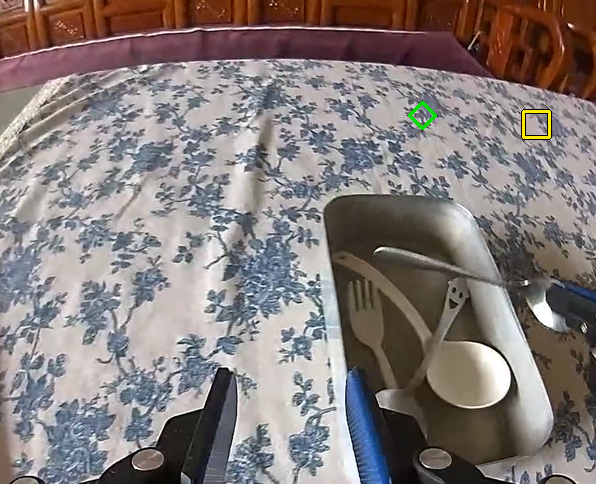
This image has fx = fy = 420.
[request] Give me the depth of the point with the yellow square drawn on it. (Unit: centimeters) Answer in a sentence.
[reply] It's about 57.5 centimetres away.
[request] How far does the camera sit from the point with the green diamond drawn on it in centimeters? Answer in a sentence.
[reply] Its depth is about 54.3 centimetres.
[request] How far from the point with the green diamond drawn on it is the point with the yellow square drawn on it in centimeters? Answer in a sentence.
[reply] It comes to 21.2 centimetres.
